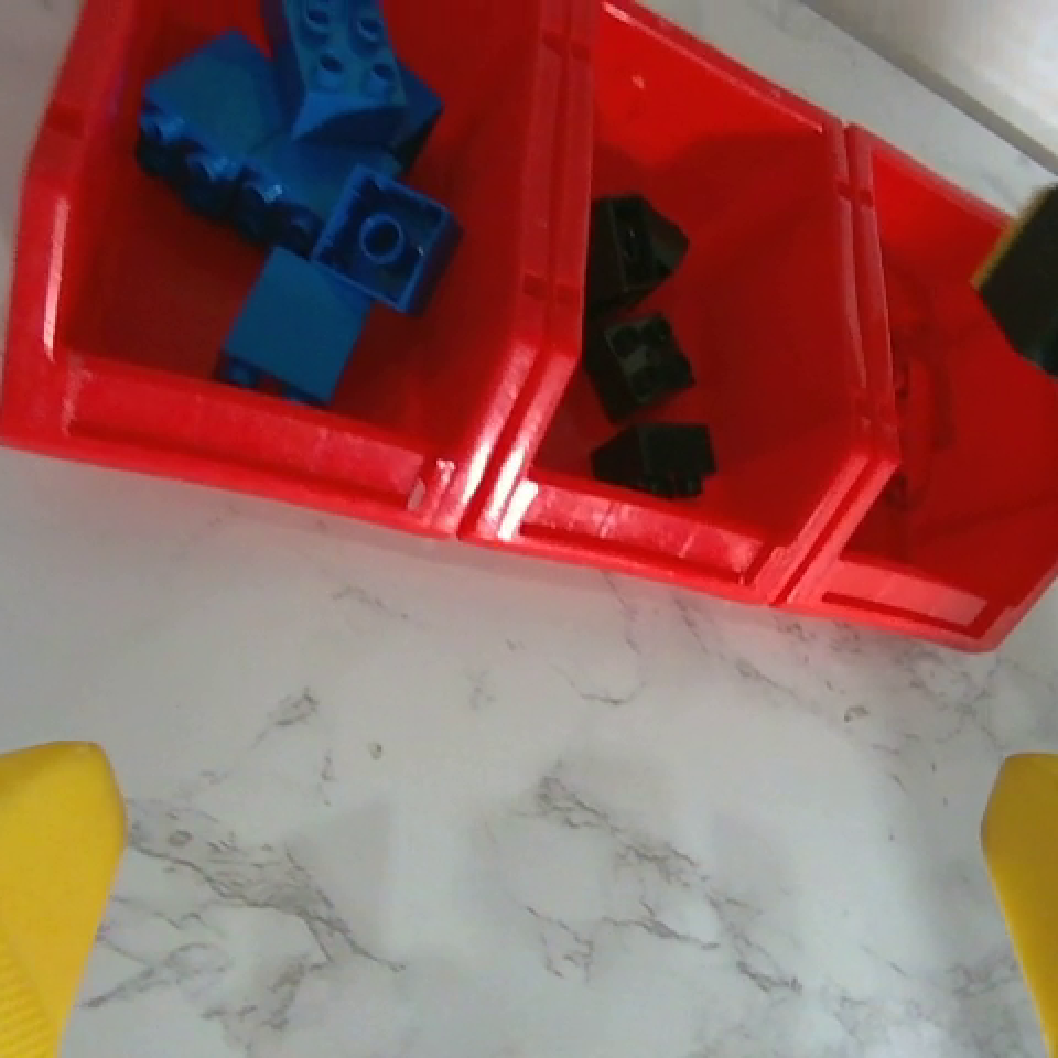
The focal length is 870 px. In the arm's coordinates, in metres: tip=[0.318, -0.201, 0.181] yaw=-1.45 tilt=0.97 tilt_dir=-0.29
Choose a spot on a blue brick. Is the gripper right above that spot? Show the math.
Blue brick: pixel (386, 241)
Where the gripper would land: (240, 809)
Offset right in the image ≈ 0.011 m
Offset up in the image ≈ 0.159 m
Image right, in the arm's axes = (cos(yaw), sin(yaw)) = (cos(-1.45), sin(-1.45)) = (0.121, -0.993)
Image up, in the arm's axes = (-sin(yaw), cos(yaw)) = (0.993, 0.121)
Move = offset right · image right + offset up · image up = 0.011 · (0.121, -0.993) + 0.159 · (0.993, 0.121) = (0.159, 0.008) m
New position = tip + move = (0.318, -0.201) + (0.159, 0.008) = (0.477, -0.193) m
Length of the move = √(0.159² + 0.008²) = 0.159 m
Lined up (within 0.02 m)? 0.159 ≥ 0.02, so no
